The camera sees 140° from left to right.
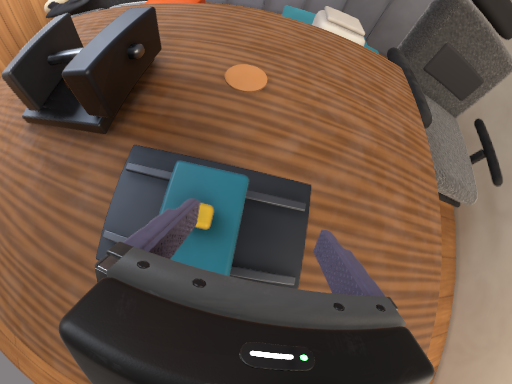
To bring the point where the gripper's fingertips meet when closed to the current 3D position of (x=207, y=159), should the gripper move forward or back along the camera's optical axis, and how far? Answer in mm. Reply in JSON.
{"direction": "forward", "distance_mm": 105}

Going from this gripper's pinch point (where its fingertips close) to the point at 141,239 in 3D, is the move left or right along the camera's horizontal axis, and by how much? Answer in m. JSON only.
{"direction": "left", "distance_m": 0.060}

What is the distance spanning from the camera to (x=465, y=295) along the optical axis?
3.279 ft

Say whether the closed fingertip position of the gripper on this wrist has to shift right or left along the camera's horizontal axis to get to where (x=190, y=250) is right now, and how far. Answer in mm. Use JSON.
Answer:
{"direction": "left", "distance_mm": 70}

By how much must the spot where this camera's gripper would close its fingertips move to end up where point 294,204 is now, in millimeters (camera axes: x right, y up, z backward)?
(49, 15, -94)

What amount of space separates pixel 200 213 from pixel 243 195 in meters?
0.054

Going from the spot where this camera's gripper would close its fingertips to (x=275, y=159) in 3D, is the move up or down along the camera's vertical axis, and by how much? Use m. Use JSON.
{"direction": "up", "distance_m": 0.080}

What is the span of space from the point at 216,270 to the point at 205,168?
113mm

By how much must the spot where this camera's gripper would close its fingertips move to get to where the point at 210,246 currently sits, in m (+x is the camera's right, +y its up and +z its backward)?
(-0.050, -0.024, -0.024)

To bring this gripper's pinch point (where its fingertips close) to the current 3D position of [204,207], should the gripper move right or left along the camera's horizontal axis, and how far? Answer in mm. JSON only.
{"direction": "left", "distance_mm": 54}

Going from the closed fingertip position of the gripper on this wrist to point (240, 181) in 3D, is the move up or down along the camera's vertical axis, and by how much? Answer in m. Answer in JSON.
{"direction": "up", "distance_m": 0.044}

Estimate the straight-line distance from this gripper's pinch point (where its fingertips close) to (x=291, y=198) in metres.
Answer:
0.118

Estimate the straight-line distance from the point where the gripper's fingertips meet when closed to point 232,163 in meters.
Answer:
0.136

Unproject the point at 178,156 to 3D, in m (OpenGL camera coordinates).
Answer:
(-0.111, 0.051, -0.281)

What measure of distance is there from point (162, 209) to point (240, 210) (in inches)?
3.37

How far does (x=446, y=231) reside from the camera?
131.5 centimetres

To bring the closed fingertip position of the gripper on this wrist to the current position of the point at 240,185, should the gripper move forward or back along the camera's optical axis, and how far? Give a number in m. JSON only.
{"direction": "forward", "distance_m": 0.050}

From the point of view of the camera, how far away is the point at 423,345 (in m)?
0.240

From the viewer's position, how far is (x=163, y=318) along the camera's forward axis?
0.043 meters

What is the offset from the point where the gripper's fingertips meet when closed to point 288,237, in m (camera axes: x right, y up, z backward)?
(0.040, -0.029, -0.088)
